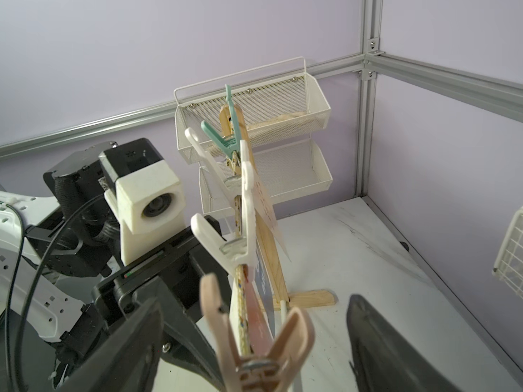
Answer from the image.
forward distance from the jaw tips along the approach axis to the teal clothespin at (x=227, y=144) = 16 centimeters.
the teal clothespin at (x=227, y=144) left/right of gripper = Left.
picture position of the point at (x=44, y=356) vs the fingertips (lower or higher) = Lower.
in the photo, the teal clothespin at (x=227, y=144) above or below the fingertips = Above.
